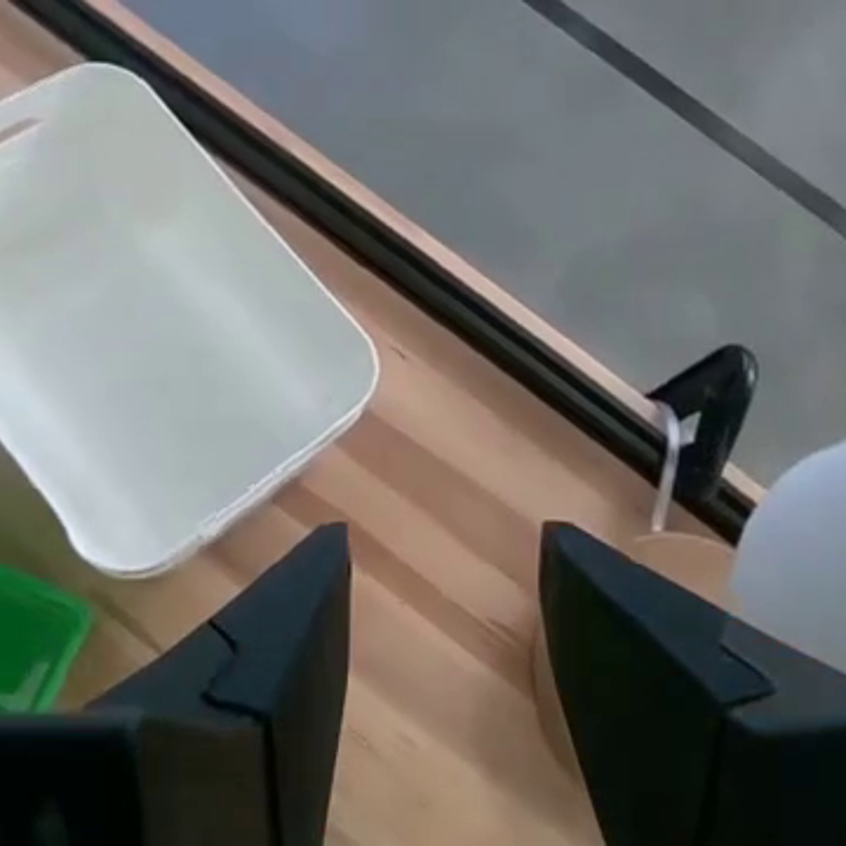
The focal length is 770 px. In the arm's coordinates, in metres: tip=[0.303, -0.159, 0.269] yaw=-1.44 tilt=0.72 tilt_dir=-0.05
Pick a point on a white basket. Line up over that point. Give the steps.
White basket: at (149, 348)
Where the gripper would land: (307, 661)
Gap right in the image: about -0.088 m
Gap up in the image: about 0.152 m
Image right, in the arm's axes = (cos(yaw), sin(yaw)) = (cos(-1.44), sin(-1.44)) = (0.130, -0.991)
Image up, in the arm's axes = (-sin(yaw), cos(yaw)) = (0.991, 0.130)
Move = gap right * image right + gap up * image up = -0.088 * (0.130, -0.991) + 0.152 * (0.991, 0.130) = (0.139, 0.107) m
New position = tip + move = (0.303, -0.159) + (0.139, 0.107) = (0.442, -0.052) m
Distance to move = sqrt(0.139^2 + 0.107^2) = 0.175 m
Lined up before moving (within 0.02 m)? 0.175 >= 0.02, so no
